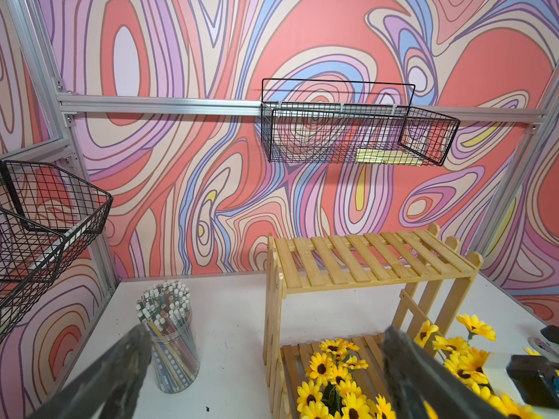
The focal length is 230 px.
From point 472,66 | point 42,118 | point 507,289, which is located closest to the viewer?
point 42,118

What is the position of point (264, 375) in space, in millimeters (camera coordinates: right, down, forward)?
(-33, 311, 472)

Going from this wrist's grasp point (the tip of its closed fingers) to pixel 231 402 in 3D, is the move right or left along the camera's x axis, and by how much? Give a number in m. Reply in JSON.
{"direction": "left", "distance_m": 0.082}

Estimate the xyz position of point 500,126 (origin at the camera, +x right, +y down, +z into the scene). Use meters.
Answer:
(0.620, -0.221, 0.707)

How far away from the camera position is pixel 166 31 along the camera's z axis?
462 millimetres

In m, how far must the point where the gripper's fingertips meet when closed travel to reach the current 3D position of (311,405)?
0.244

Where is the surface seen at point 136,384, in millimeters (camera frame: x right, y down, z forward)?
(-54, 62, 85)

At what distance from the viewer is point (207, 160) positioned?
0.589 metres

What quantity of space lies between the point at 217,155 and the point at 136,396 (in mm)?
552

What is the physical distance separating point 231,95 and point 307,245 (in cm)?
38.0

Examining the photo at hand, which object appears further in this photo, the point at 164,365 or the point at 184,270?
the point at 184,270

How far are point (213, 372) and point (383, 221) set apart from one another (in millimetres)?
626

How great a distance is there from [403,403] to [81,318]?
0.735 meters

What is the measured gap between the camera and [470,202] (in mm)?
814

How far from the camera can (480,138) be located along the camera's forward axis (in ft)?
2.350

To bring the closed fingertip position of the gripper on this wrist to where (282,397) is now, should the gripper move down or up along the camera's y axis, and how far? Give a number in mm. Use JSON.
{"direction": "down", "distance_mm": 181}

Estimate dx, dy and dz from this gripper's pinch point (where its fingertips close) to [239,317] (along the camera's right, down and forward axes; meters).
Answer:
(-0.094, 0.203, 0.485)

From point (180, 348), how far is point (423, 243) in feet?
1.460

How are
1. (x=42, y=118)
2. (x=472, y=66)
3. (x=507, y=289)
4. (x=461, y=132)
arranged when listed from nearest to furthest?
(x=42, y=118), (x=472, y=66), (x=461, y=132), (x=507, y=289)

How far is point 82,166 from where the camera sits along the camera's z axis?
0.518 metres

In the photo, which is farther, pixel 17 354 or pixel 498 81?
pixel 498 81

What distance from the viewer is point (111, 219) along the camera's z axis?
598 mm

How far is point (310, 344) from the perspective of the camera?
1.736 ft

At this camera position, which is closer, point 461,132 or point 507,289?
point 461,132

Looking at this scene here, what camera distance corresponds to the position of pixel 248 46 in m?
0.507

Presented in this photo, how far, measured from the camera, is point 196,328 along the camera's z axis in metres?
0.547

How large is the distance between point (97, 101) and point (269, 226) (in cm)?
50.4
